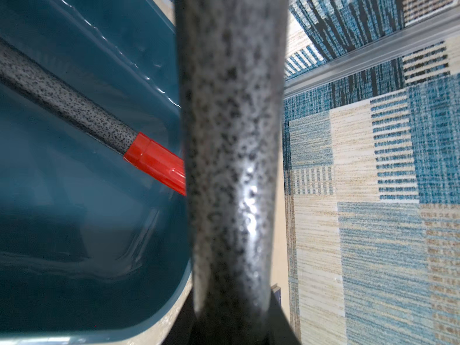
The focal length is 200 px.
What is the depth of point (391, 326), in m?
0.386
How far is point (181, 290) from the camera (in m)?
0.185
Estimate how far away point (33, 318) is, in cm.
12.2
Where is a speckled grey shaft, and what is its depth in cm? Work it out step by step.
Pixel: (74, 106)
Endpoints: (32, 100), (51, 73)
Size in the image = √((51 - 32)² + (100 - 73)²) = 33 px
Actual size ≈ 2.0 cm
Depth = focal length · actual size / size in the image = 200 · 2.0 / 33 = 12.1 cm
